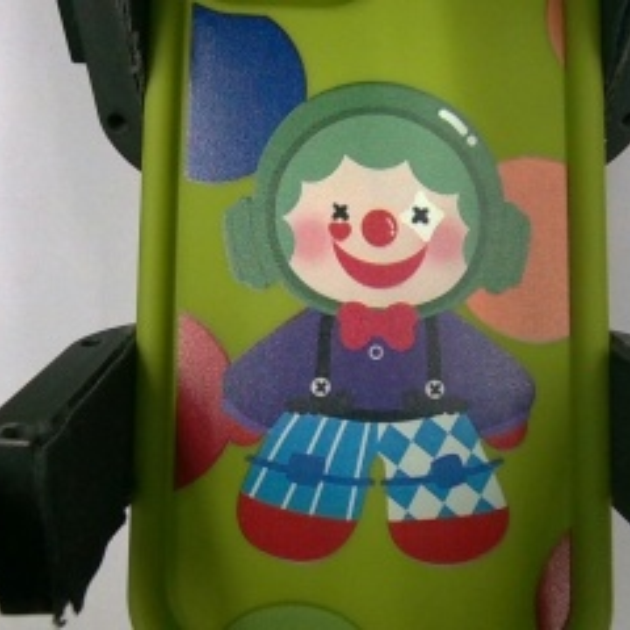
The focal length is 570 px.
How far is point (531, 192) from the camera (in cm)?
7.9
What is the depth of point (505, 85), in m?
0.08
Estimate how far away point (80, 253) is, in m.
0.17
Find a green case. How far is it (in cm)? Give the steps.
Position in the image: (374, 321)
Edge pixels: (140, 314), (605, 314)
Size in pixels = 605 - 140 = 465 px
Actual size ~ 6.3 cm
Distance = focal length * actual size / size in pixels = 570 * 6.3 / 465 = 7.7 cm
